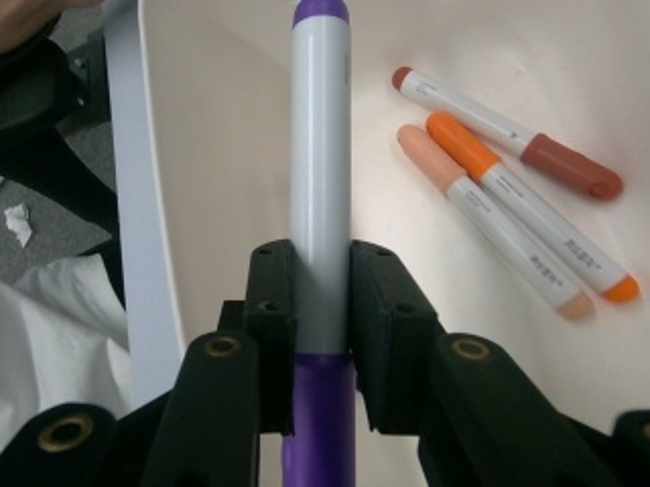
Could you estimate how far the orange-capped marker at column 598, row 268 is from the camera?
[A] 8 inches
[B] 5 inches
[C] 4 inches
A
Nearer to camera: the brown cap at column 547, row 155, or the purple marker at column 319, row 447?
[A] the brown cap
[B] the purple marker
B
